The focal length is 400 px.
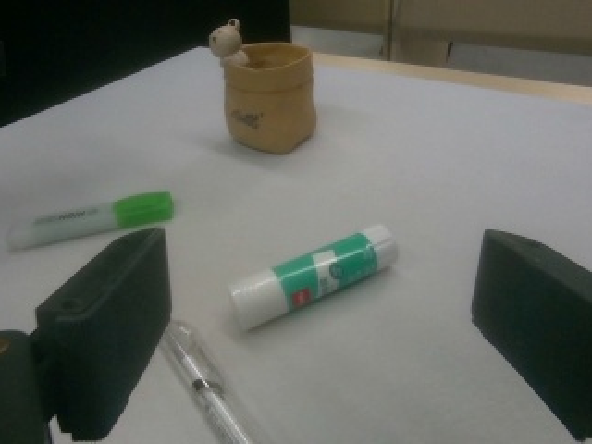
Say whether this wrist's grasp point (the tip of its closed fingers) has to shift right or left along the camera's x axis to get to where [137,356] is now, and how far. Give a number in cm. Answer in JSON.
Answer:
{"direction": "left", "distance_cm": 3.7}

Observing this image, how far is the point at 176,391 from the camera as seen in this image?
19.3cm

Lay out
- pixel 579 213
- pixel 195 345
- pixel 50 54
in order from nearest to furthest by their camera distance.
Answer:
pixel 195 345
pixel 579 213
pixel 50 54

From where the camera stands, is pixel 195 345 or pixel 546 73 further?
pixel 546 73

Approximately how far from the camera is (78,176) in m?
0.363

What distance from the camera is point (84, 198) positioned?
333 millimetres

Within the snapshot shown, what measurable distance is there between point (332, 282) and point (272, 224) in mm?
82

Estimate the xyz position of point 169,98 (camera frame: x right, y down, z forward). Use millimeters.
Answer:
(-156, -151, 489)

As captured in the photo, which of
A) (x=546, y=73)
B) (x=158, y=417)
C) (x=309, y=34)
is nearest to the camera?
(x=158, y=417)

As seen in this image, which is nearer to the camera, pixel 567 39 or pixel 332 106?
pixel 332 106

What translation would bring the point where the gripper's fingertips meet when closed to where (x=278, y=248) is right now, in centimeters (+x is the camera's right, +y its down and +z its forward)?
(-1.7, 1.1, 15.2)

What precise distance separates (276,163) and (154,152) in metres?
0.127

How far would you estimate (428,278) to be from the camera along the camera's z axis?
9.18 inches

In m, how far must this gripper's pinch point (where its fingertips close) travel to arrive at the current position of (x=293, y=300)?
0.105

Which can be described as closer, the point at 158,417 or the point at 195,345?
the point at 158,417

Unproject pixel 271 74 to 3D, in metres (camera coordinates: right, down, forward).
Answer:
(-0.020, -0.116, 0.315)

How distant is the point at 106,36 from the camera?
3.245 ft

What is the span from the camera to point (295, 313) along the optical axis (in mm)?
222

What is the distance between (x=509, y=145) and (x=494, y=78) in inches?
8.10

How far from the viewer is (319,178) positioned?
32.4 centimetres

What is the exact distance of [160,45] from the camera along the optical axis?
3.647ft

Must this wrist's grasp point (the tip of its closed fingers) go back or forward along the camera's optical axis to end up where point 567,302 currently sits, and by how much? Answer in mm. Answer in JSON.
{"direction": "back", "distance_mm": 49}

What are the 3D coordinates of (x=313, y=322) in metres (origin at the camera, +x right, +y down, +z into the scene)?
(0.009, 0.054, 0.217)

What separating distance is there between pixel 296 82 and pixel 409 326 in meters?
0.211

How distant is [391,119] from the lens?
0.391 m

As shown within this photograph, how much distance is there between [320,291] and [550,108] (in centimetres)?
31.3

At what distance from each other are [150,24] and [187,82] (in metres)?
0.694
